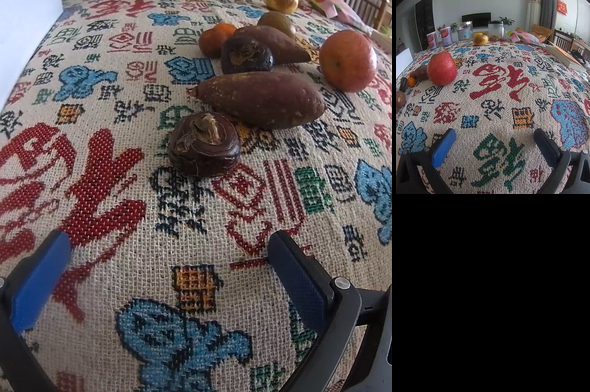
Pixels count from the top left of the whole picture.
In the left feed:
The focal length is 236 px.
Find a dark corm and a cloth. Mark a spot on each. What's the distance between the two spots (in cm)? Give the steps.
Dark corm: at (204, 150), depth ≈ 12.0 cm
Cloth: at (110, 203), depth ≈ 12.5 cm
Difference across the image ≈ 5.7 cm
Depth difference = 12.5 - 12.0 = 0.5 cm
Distance = √(difference across the image² + depth difference²) = √(5.7² + 0.5²) = 5.7 cm
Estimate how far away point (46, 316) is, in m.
0.086
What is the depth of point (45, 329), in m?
0.082
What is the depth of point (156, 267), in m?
0.105
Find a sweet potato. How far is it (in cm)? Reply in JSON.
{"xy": [261, 100], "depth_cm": 13.7}
